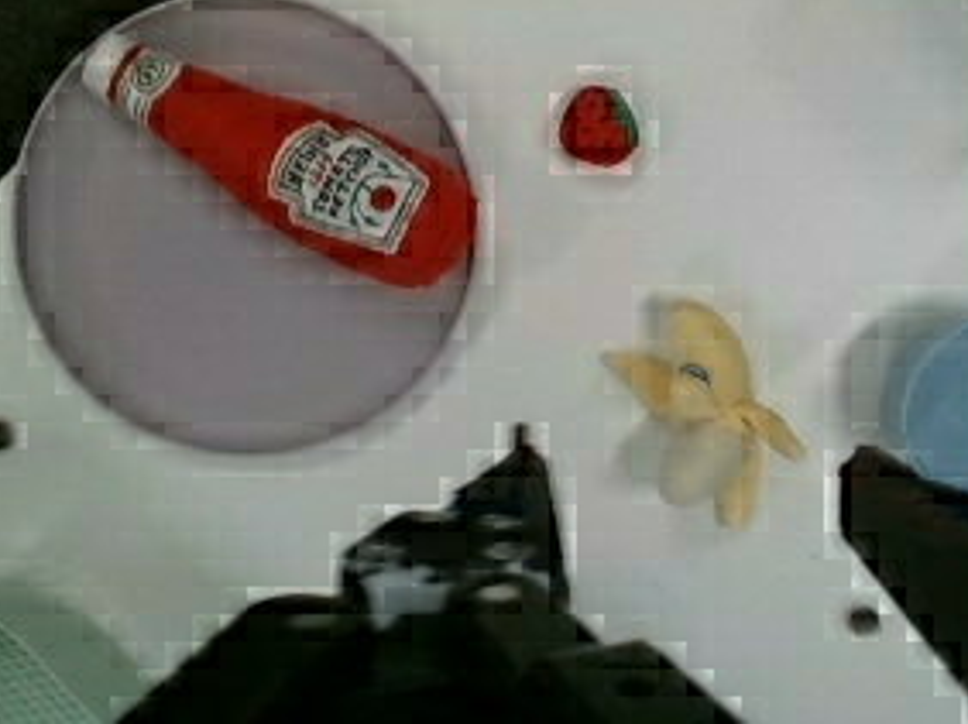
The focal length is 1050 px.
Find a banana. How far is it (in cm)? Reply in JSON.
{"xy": [701, 406], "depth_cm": 57.8}
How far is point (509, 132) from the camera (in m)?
0.577
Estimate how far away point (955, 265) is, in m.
0.582
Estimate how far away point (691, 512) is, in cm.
57.8
